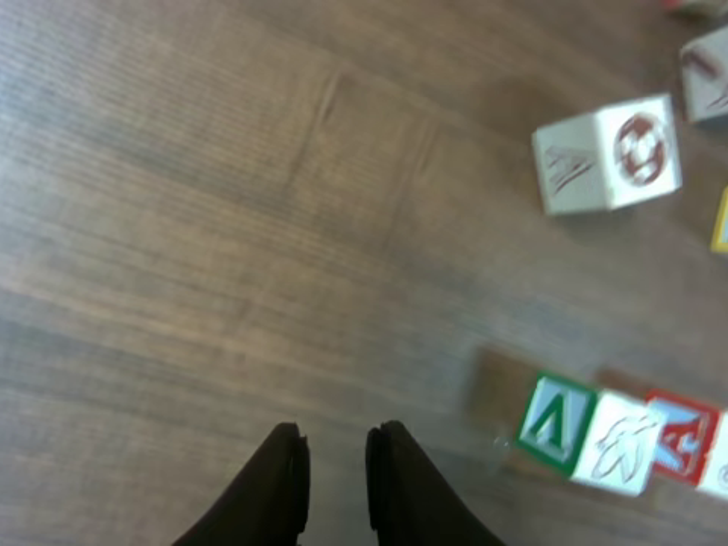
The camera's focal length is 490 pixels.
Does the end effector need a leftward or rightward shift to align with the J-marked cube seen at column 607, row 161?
right
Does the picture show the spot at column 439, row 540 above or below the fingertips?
below
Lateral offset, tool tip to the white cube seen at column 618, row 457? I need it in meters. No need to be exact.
0.09 right
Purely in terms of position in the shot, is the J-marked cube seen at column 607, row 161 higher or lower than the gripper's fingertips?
higher
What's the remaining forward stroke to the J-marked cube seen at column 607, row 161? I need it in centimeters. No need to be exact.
8
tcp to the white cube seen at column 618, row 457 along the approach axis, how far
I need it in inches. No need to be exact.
2
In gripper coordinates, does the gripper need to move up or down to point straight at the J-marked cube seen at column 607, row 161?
up
